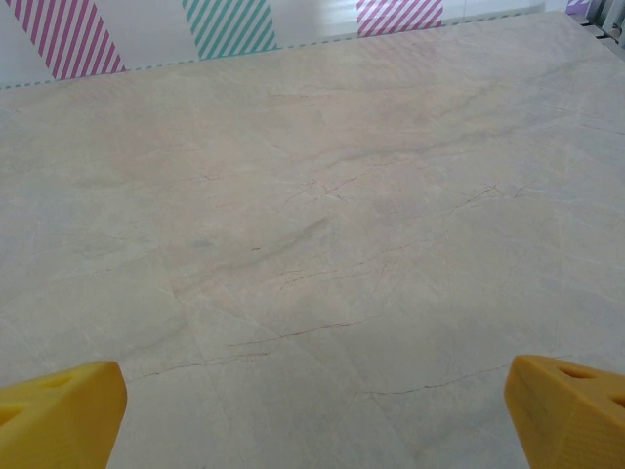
Please tell me the depth of the spot at pixel x=533, y=46 as seen from the camera. Answer in centimetres. A rough figure will do. Answer: 33 cm
In this image, is the spot at pixel x=378, y=272 over 35 cm away from the camera? Reply YES or NO. Answer: NO
What's the distance from my viewpoint to the spot at pixel x=624, y=141 in centimetres? A rough figure will do. Answer: 24 cm
depth check: the spot at pixel x=437, y=357 beyond the spot at pixel x=182, y=174? Reply YES or NO. Answer: NO
Depth of the spot at pixel x=80, y=256 from the viewer in centimetres? A rough figure will do. Answer: 23 cm
